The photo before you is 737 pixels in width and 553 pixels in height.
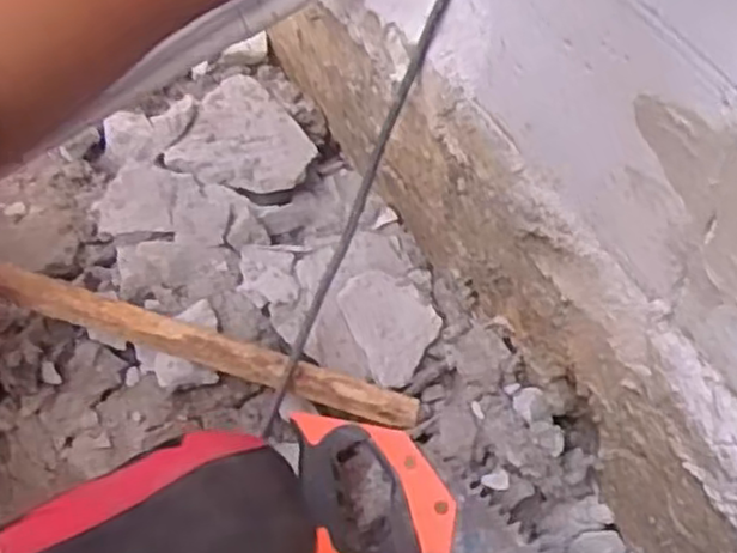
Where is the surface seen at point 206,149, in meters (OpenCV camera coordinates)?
(-0.163, -0.128, 0.861)

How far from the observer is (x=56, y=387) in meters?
0.755

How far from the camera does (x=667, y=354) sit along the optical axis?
0.545 metres

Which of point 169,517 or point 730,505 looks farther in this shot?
point 730,505

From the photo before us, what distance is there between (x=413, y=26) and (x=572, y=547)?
0.460 m

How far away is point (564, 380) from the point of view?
0.716m

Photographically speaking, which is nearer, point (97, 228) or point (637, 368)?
point (637, 368)

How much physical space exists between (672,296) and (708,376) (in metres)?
0.053

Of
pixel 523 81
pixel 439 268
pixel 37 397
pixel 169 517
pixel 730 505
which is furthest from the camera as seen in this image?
pixel 439 268

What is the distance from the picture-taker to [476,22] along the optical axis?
2.156 feet

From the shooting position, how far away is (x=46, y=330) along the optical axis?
764mm

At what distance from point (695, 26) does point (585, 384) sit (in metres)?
0.321

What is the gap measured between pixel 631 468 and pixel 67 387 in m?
0.482

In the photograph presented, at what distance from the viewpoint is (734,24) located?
38.0cm

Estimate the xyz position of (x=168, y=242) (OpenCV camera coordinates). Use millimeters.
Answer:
(-192, -33, 821)

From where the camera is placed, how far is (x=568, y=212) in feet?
1.955

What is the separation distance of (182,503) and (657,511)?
359mm

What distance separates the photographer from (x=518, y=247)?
64.2cm

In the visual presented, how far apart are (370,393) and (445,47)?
0.298 metres

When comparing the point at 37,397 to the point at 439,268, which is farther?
the point at 439,268

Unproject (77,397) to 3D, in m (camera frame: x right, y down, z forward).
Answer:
(-0.258, 0.107, 0.760)

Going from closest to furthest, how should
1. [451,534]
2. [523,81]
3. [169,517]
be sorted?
[169,517], [523,81], [451,534]

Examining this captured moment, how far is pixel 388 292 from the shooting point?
793mm
